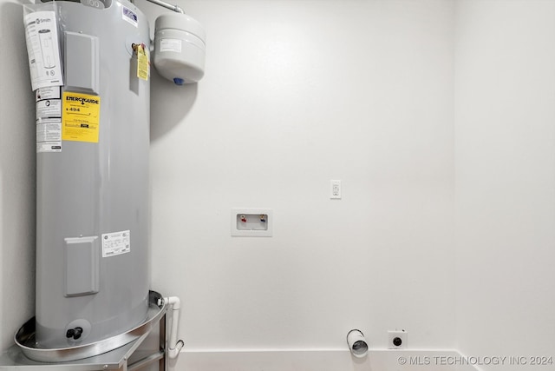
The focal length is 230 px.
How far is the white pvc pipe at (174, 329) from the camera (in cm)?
116.7
